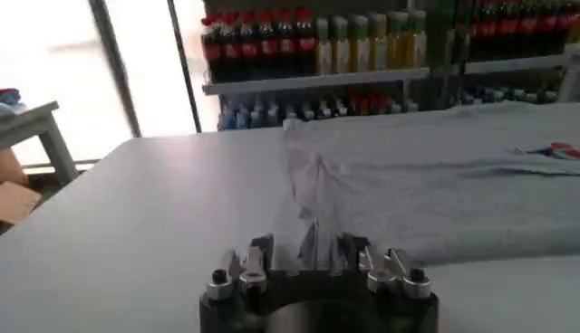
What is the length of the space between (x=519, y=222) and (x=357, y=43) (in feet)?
3.38

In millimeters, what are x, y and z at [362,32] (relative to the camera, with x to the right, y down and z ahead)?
(266, -517, 1112)

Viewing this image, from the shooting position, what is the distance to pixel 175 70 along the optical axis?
5.839 feet

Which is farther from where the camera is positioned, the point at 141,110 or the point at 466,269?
the point at 141,110

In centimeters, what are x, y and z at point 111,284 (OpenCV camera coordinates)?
(-12.8, 8.1, 21.0)

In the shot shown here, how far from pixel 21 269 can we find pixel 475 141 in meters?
0.48

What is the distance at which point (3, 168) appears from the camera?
5.794 ft

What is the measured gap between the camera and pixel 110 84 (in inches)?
71.93

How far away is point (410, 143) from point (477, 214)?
0.500ft

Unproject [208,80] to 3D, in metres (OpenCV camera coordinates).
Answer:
(-0.332, -0.366, 1.209)

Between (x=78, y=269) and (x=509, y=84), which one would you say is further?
(x=509, y=84)

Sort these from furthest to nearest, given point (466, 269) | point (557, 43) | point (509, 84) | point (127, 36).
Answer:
1. point (127, 36)
2. point (509, 84)
3. point (557, 43)
4. point (466, 269)

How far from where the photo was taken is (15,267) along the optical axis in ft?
0.77

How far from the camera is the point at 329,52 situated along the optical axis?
113.5 cm

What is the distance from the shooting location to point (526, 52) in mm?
1153

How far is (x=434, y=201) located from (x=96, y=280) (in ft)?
0.92

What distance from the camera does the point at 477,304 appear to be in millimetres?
175

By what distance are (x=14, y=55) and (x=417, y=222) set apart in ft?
7.92

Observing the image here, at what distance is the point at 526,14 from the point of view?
1092 mm

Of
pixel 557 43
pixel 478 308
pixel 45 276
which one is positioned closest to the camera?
pixel 478 308

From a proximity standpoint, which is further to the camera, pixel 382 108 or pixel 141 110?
pixel 141 110

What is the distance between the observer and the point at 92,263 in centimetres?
23.1

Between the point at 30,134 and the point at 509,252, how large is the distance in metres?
1.03
